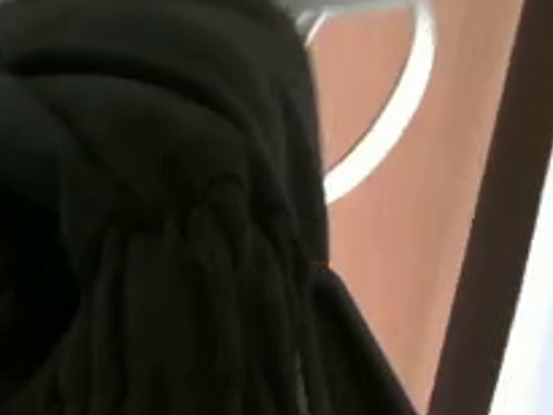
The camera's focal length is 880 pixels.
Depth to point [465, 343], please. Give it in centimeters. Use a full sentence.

Point [465, 343] appears at a camera distance of 86.2 cm.

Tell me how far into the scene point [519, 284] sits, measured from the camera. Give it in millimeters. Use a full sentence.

Along the camera's viewing axis, point [519, 284] is 833 mm out.

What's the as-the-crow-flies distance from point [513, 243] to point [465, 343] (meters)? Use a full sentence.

Going straight from point [513, 243] to point [465, 343] covers 0.106 m.

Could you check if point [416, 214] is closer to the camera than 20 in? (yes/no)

no

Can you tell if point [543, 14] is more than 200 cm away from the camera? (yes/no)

no

